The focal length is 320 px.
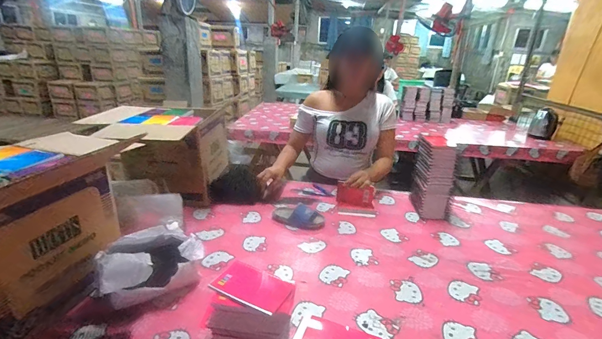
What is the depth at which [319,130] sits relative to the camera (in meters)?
1.369

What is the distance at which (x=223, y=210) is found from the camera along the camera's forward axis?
1148 mm

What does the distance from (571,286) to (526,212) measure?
0.445 m

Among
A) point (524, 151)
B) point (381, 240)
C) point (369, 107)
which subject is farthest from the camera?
point (524, 151)

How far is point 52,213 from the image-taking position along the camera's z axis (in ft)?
2.020

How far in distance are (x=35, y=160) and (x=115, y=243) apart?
269mm

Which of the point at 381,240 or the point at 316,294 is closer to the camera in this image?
the point at 316,294

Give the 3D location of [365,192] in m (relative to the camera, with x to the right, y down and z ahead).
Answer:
(0.234, 0.083, 1.156)

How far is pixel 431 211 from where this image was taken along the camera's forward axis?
3.685 feet

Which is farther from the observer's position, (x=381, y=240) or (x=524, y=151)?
(x=524, y=151)

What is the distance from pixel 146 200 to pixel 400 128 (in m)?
2.126

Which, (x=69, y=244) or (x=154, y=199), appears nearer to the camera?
(x=69, y=244)

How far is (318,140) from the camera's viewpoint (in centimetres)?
139.7

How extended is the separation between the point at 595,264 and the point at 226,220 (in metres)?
1.134

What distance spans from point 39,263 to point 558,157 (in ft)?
9.201

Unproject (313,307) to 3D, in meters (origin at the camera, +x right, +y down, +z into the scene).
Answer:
(0.028, 0.313, 0.722)

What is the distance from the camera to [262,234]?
3.332ft

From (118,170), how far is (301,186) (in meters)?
0.706

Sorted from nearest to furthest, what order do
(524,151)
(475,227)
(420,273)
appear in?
(420,273), (475,227), (524,151)

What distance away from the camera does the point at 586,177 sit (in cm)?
199.9

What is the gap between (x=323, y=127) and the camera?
1339mm

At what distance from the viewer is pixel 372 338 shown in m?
0.555

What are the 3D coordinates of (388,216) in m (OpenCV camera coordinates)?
(0.317, 0.171, 1.150)
